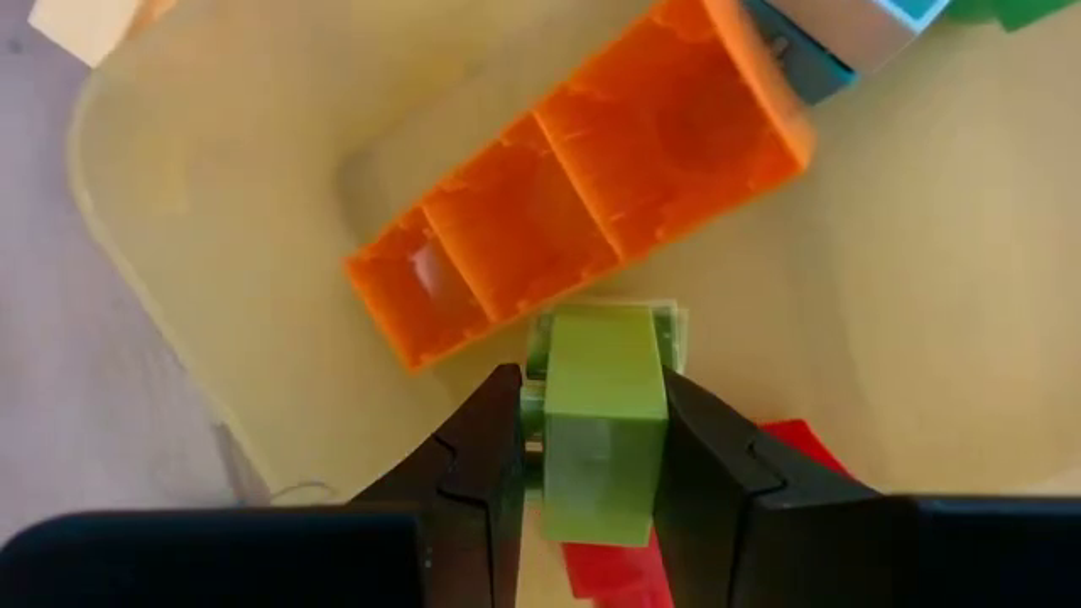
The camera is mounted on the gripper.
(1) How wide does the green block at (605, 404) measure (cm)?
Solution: around 1.8 centimeters
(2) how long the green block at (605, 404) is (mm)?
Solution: around 42 millimeters
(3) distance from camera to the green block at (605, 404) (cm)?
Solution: around 8.6 centimeters
